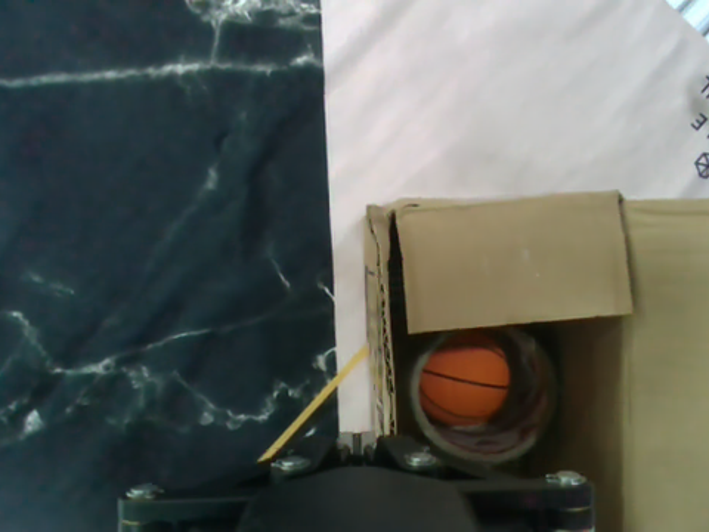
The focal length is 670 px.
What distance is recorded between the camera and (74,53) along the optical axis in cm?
42.8

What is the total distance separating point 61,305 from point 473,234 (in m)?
0.277

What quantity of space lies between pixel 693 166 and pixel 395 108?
20.8cm

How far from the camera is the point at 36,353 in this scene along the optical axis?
0.433 meters

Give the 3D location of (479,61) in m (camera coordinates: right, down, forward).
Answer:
(0.083, -0.136, 0.441)

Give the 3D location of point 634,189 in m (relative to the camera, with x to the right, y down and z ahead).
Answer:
(0.190, -0.052, 0.450)

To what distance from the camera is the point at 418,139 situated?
442mm

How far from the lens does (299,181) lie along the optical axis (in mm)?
438

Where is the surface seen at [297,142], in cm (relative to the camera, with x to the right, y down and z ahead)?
(-3.7, -8.1, 43.7)

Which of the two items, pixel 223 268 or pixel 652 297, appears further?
pixel 223 268

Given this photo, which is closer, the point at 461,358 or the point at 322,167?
the point at 461,358

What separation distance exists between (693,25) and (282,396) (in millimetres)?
374

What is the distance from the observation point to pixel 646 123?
1.473 feet

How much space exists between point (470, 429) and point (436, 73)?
23.0 cm

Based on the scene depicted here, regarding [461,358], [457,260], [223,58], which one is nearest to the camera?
[457,260]

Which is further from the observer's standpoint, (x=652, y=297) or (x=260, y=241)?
(x=260, y=241)

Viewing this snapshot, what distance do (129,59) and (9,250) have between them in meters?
0.143

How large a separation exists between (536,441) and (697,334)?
0.407ft

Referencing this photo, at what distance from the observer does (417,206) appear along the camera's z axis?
0.303 metres

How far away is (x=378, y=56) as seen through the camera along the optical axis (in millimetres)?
438

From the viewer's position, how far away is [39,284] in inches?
17.01

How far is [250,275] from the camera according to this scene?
439 mm

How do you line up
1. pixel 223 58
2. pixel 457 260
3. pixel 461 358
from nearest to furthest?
pixel 457 260, pixel 461 358, pixel 223 58
